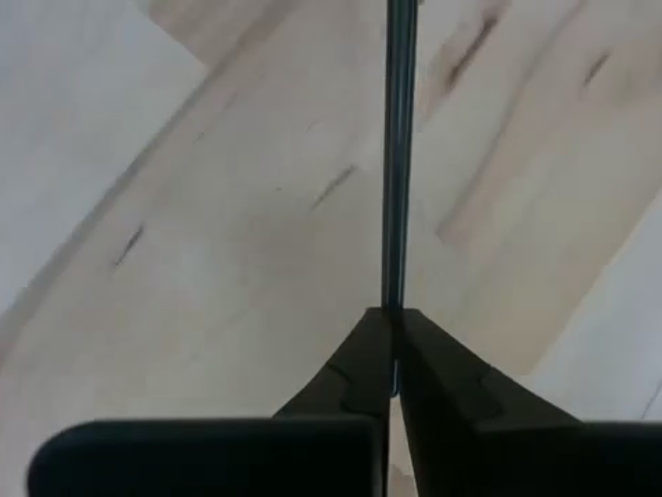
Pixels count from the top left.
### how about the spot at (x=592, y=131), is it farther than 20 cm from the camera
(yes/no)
no

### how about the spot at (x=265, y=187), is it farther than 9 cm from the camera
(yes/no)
yes

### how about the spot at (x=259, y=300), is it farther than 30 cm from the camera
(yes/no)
no

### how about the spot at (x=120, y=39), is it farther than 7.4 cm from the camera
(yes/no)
yes

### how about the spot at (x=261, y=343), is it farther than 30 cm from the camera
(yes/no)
no

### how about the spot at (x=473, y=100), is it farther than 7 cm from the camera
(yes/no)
yes

